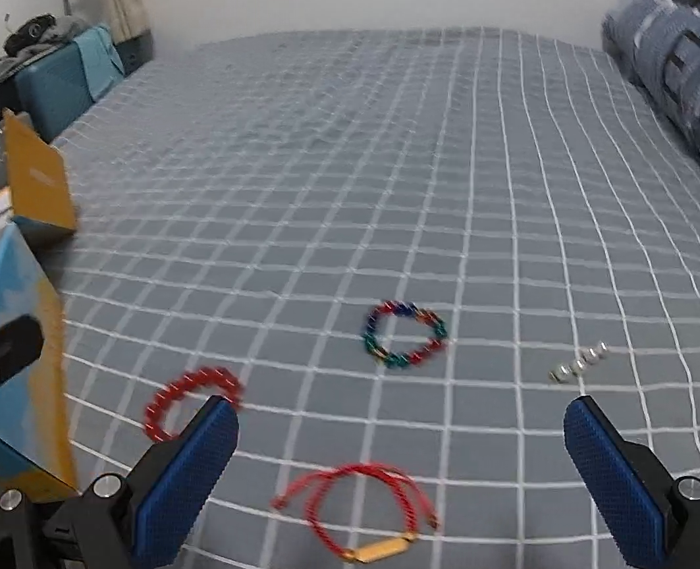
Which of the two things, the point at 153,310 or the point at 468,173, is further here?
the point at 468,173

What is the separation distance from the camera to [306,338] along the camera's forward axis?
31.7 cm

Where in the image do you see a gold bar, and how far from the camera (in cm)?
[381,550], 19.3 cm

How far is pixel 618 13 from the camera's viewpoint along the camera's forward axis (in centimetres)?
67.2

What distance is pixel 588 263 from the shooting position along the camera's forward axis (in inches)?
13.71

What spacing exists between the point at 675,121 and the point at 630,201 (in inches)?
14.45

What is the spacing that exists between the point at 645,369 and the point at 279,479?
28.1cm

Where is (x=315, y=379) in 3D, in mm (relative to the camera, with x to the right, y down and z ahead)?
(-26, 68, 287)

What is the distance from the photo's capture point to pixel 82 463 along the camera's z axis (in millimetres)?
247

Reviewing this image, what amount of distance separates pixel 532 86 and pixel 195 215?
0.682 meters

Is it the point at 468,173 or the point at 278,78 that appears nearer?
the point at 468,173

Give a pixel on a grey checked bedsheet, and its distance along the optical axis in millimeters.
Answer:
(460, 189), 471 millimeters

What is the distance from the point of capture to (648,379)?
0.243 metres

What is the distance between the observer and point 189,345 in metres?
0.320

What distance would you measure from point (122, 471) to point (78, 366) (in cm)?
12.5

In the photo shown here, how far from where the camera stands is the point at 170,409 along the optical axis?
0.277 m

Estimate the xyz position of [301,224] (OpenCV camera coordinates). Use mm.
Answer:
(-54, -64, 437)

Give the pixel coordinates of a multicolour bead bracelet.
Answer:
(405,335)

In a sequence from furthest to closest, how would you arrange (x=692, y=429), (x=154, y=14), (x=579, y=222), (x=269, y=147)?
(x=154, y=14), (x=269, y=147), (x=579, y=222), (x=692, y=429)

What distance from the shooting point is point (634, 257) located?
1.139ft
